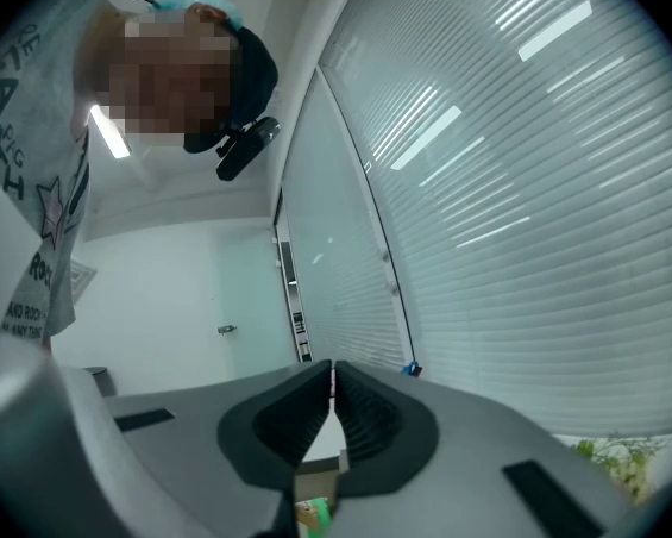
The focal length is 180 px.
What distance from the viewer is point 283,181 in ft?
5.692

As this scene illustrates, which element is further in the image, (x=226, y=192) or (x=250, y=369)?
(x=226, y=192)

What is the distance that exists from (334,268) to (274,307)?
1739 mm

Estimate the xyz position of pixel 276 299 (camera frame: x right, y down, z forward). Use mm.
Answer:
(-805, 410, 2340)

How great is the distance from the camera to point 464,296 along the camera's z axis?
331 millimetres

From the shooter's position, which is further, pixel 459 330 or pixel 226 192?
pixel 226 192

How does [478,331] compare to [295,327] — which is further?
[295,327]

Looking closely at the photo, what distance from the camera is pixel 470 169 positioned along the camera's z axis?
0.901 feet

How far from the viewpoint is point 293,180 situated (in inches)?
54.96

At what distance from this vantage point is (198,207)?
225.7 centimetres

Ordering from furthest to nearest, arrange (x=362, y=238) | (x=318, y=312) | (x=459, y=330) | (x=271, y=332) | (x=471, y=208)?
(x=271, y=332) > (x=318, y=312) > (x=362, y=238) > (x=459, y=330) > (x=471, y=208)

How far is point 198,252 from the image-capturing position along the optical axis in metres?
2.097

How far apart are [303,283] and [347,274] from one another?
0.707 metres

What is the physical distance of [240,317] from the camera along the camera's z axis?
82.56 inches

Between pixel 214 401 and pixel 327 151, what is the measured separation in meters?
0.962

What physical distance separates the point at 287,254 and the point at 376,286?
2196 mm

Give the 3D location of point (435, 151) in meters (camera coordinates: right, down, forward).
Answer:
(0.223, -0.264, 0.330)

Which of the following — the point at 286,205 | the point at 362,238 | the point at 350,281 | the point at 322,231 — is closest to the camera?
the point at 362,238

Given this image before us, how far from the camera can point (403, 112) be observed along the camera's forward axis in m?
0.374

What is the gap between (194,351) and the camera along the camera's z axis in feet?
5.730

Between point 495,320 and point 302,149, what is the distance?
1.373 metres

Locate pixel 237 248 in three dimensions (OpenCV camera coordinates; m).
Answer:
(-1.387, -0.295, 2.333)

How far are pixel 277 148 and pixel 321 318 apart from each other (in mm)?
1964
